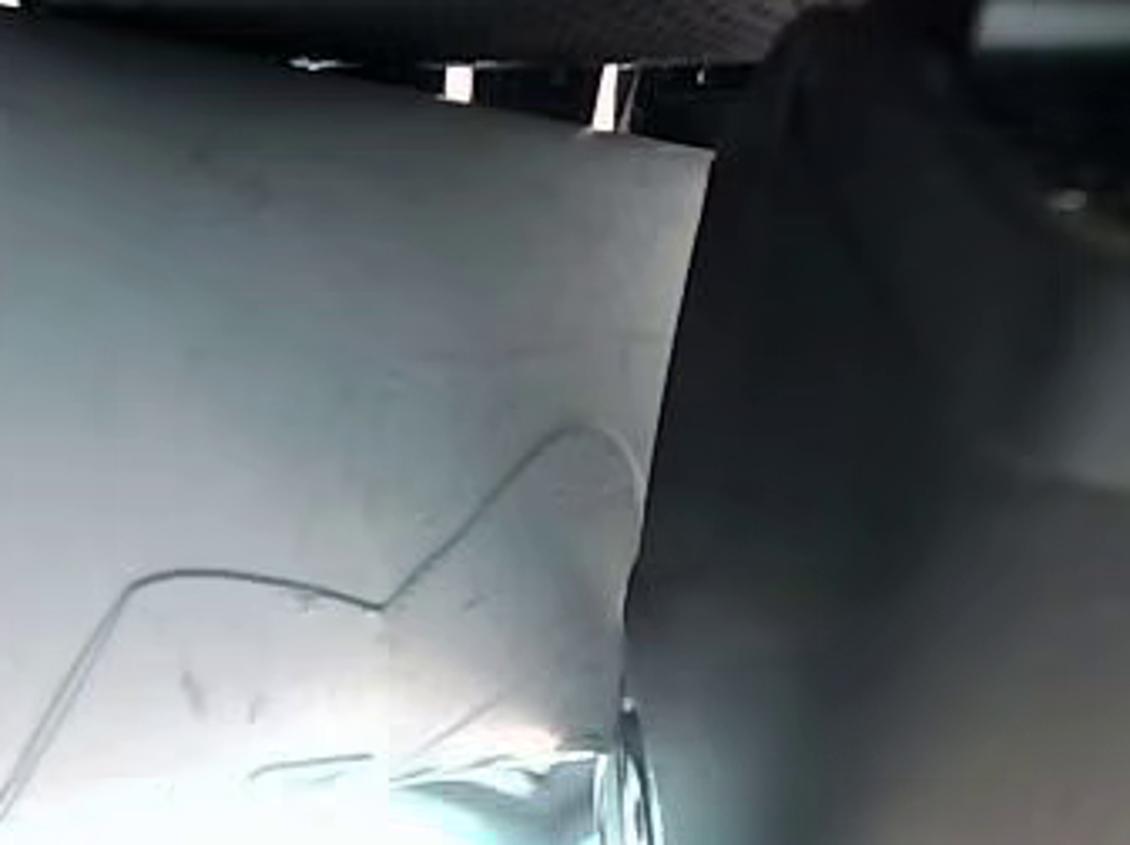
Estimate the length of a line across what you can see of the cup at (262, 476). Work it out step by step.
Physical size ≈ 5.2 cm
Edge pixels: (208, 773), (335, 77)
Apparent size = √((335 - 208)² + (773 - 77)²) = 707 px
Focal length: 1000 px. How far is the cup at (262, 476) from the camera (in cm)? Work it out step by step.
Depth = focal length · physical size / apparent size = 1000 · 5.2 / 707 = 7.4 cm
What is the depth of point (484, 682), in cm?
7.5
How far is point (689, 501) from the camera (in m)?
0.064
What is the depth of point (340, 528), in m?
0.071
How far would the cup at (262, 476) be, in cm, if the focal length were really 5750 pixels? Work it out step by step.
Depth = focal length · physical size / apparent size = 5750 · 5.2 / 707 = 42.3 cm
